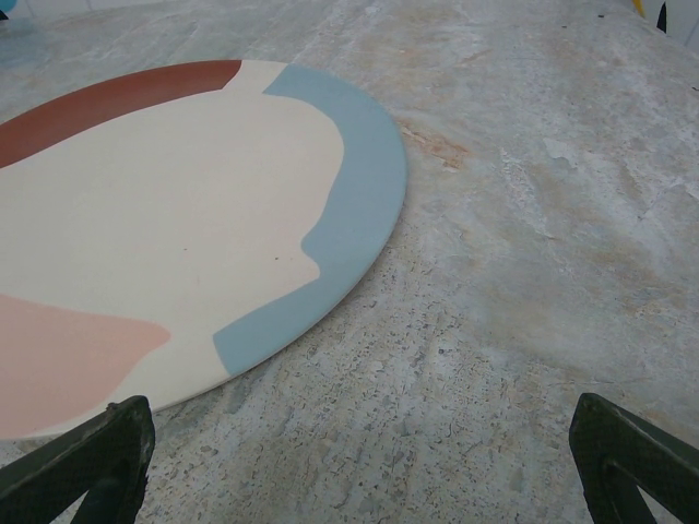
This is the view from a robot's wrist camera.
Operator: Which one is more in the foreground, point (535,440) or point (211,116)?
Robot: Point (535,440).
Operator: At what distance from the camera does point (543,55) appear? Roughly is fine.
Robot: 28cm.
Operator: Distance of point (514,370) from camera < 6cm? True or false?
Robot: False.
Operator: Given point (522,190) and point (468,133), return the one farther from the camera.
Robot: Point (468,133).
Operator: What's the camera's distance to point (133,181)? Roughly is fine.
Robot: 21cm.
